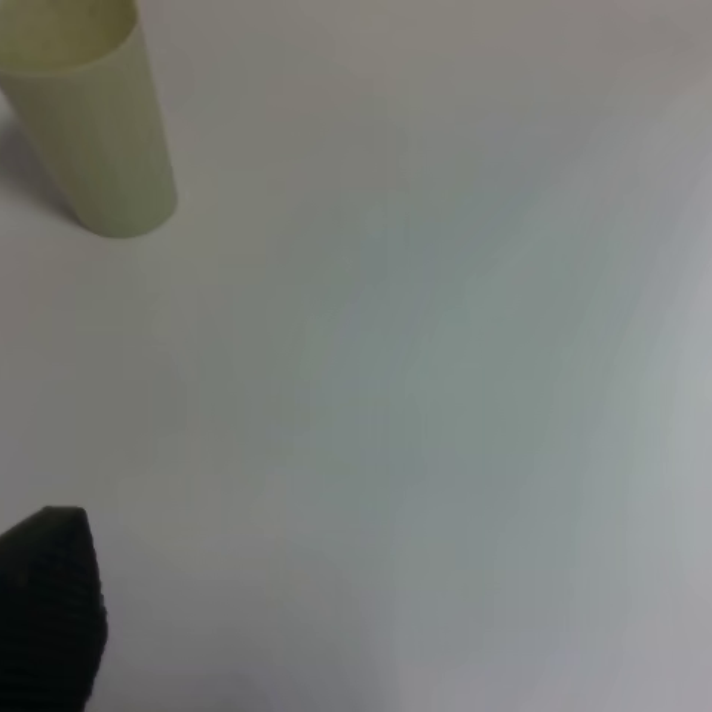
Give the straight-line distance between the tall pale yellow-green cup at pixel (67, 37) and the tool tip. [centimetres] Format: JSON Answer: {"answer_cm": 40.1}
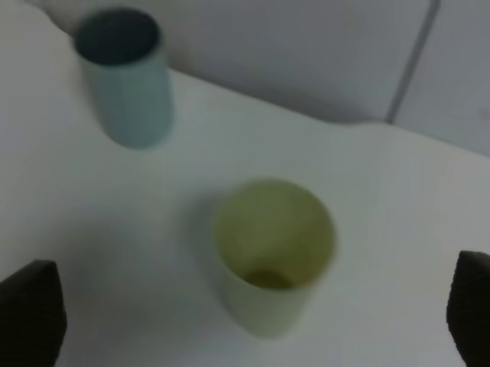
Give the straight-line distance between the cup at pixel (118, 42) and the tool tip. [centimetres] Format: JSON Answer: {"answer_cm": 34.2}
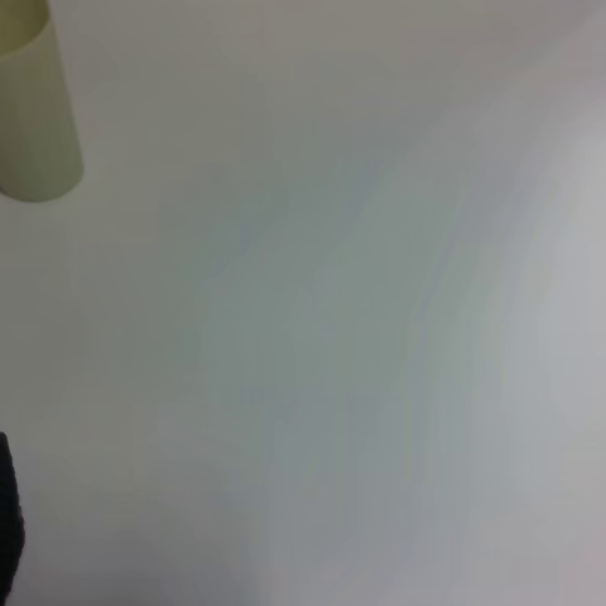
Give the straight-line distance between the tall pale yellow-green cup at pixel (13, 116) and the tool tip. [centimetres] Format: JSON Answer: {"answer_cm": 35.3}
